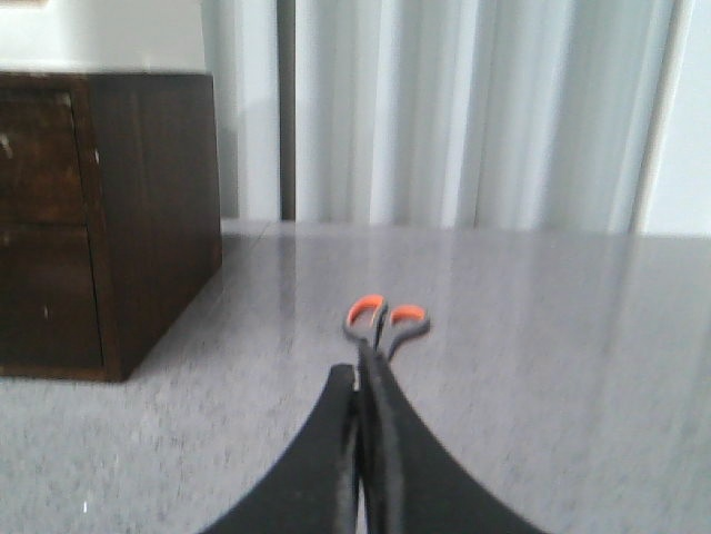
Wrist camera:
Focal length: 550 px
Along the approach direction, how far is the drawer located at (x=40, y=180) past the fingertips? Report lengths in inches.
Close to 9.6 in.
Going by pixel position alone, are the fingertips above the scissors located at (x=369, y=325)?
No.
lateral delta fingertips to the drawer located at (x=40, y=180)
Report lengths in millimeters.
Should be 202 mm to the left.
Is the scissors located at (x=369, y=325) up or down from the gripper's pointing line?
It's down.
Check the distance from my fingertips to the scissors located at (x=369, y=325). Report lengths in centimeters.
That's about 38.5 cm.
